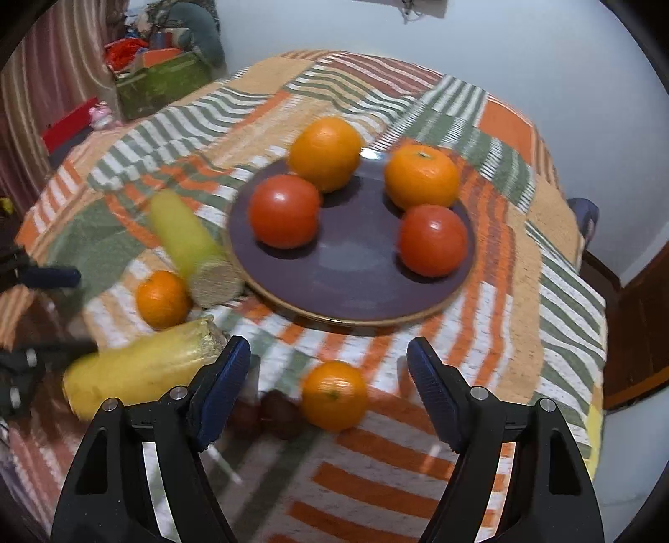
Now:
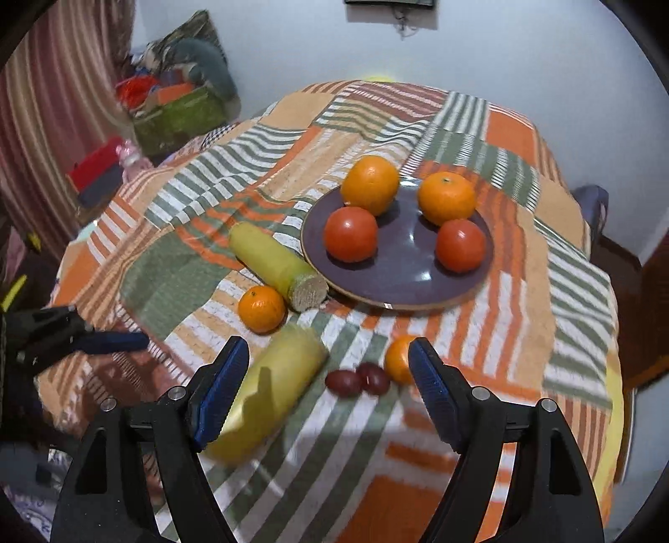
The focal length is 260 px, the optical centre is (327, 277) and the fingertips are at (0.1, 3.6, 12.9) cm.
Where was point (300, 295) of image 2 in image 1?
[200, 286]
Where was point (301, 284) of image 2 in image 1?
[202, 272]
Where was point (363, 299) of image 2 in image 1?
[281, 302]
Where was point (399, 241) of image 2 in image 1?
[352, 226]
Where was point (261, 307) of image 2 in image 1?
[156, 297]
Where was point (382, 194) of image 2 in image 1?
[334, 163]
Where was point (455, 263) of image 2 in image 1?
[422, 263]
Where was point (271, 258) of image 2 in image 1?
[177, 234]
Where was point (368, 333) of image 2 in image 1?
[286, 347]
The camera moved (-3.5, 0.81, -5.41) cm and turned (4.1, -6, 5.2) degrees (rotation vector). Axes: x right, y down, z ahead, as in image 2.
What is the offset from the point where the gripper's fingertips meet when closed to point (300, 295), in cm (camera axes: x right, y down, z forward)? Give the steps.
In image 1: (200, 286)
Lens distortion: too large to triangulate
Estimated depth ≈ 19.5 cm
Right of the camera = (x - centre x) · depth / focal length = (300 - 327) · 19.5 / 260 = -2.0 cm
Down from the camera = (y - centre y) · depth / focal length = (295 - 277) · 19.5 / 260 = 1.4 cm
Offset = (right, down, depth) - fingertips = (-2.0, 1.4, 19.5) - (0.1, 3.6, 12.9) = (-2.1, -2.2, 6.6) cm
Is that point where the fingertips would close? no
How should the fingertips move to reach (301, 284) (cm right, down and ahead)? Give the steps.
In image 1: (202, 272)
Lens distortion: too large to triangulate
Estimated depth ≈ 18.9 cm
Right of the camera = (x - centre x) · depth / focal length = (301 - 327) · 18.9 / 260 = -1.9 cm
Down from the camera = (y - centre y) · depth / focal length = (284 - 277) · 18.9 / 260 = 0.5 cm
Offset = (right, down, depth) - fingertips = (-1.9, 0.5, 18.9) - (0.1, 3.6, 12.9) = (-2.0, -3.1, 6.0) cm
Is that point where the fingertips would close? no
